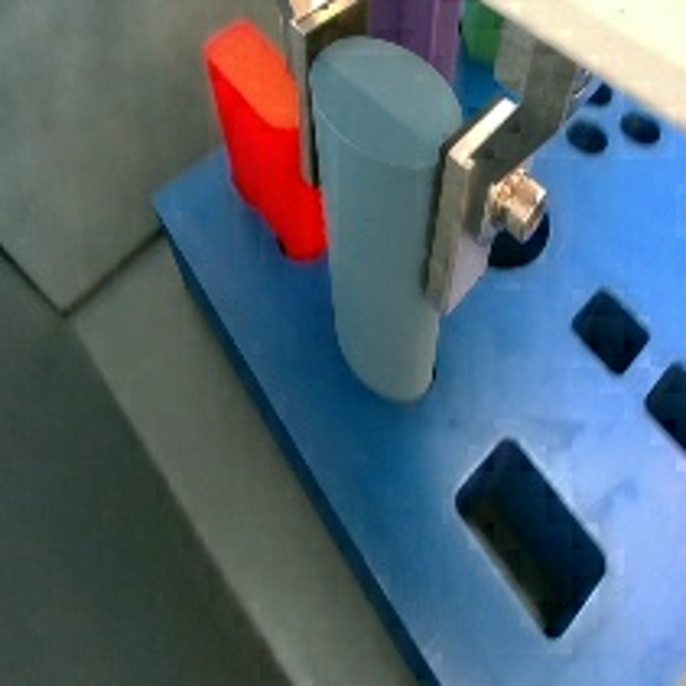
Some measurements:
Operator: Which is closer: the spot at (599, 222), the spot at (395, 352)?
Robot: It looks like the spot at (395, 352) is nearer.
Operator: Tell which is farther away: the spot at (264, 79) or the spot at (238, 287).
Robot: The spot at (238, 287) is more distant.
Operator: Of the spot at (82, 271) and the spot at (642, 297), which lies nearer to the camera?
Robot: The spot at (642, 297).
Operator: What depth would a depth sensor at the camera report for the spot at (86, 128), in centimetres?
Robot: The spot at (86, 128) sits about 25.8 centimetres away.
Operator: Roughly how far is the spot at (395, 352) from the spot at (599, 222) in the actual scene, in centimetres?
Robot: About 11.0 centimetres.
